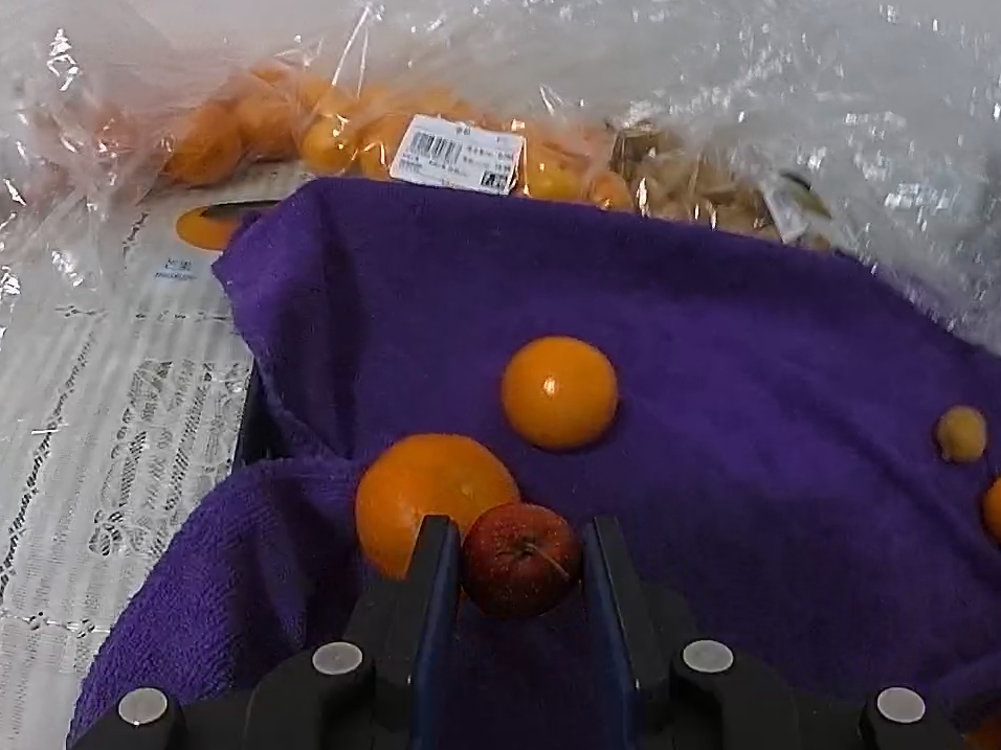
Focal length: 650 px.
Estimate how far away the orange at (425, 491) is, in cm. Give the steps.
Real size ≈ 3.7 cm
Endpoints: (357, 538), (488, 449)
Size in pixels = √((488 − 357)² + (538 − 449)²) = 158 px
Distance = focal length × real size ÷ size in pixels = 650 × 3.7 ÷ 158 = 15.2 cm
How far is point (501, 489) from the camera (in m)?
0.15
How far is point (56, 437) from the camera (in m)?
0.16
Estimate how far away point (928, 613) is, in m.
0.18
